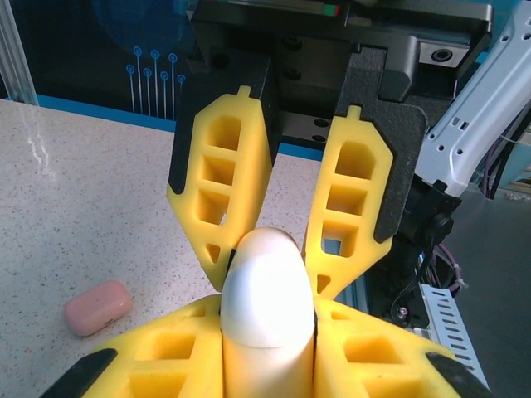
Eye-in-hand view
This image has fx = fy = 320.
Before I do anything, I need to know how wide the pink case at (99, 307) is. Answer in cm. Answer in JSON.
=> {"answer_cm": 4.1}
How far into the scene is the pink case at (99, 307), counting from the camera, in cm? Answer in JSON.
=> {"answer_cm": 32.2}
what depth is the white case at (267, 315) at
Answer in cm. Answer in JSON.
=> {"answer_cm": 6.4}
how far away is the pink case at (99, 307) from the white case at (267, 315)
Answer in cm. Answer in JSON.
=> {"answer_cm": 31.9}
